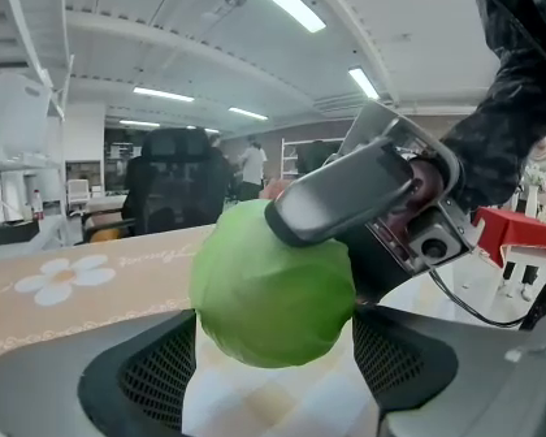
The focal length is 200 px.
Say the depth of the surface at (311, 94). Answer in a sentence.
The photo places the surface at (311, 94) at a depth of 3.85 m.

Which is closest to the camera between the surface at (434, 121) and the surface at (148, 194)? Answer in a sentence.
In the comparison between the surface at (434, 121) and the surface at (148, 194), the closer to the camera is the surface at (148, 194).

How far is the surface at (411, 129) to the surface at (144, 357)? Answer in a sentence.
A straight line from the surface at (411, 129) to the surface at (144, 357) would be 0.20 m long.

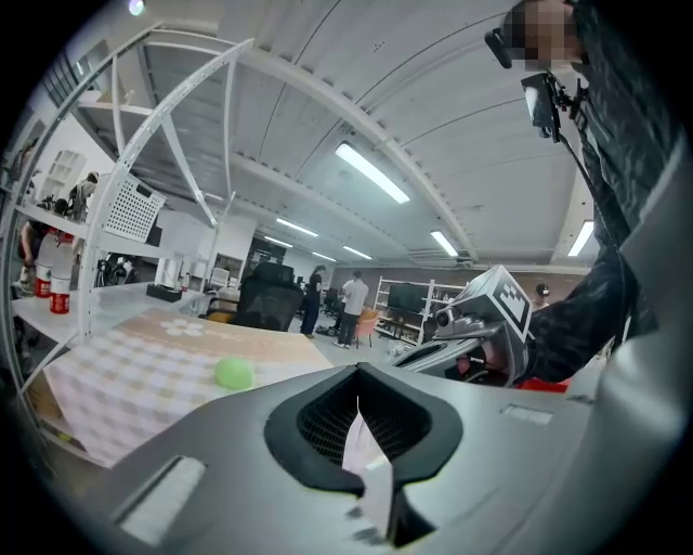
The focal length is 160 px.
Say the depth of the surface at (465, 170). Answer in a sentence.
The photo places the surface at (465, 170) at a depth of 1.59 m.

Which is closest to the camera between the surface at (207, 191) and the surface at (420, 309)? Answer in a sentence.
In the comparison between the surface at (207, 191) and the surface at (420, 309), the closer to the camera is the surface at (207, 191).

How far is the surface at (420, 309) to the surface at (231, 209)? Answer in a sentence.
A straight line from the surface at (420, 309) to the surface at (231, 209) would be 6.64 m long.

